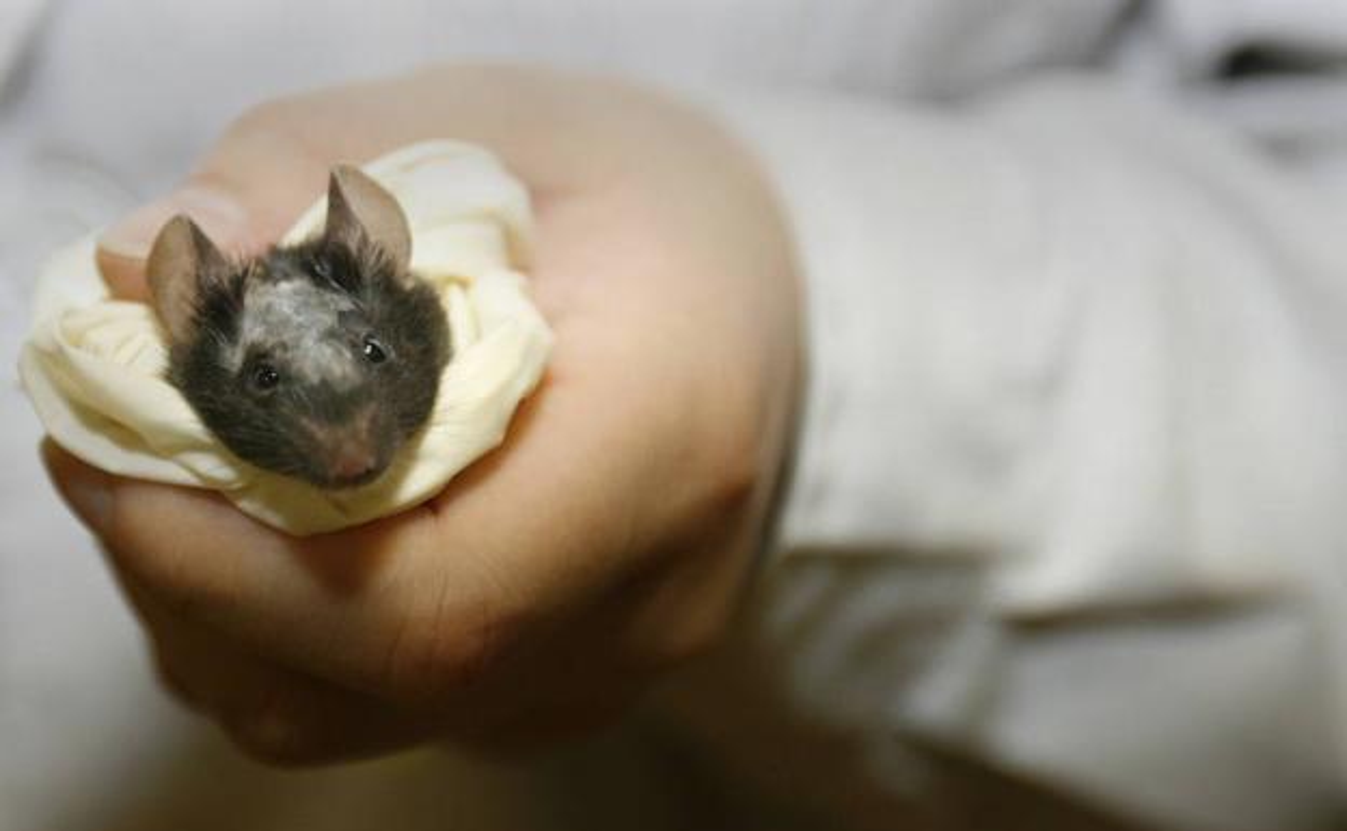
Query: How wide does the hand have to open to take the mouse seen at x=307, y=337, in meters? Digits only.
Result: 0.033
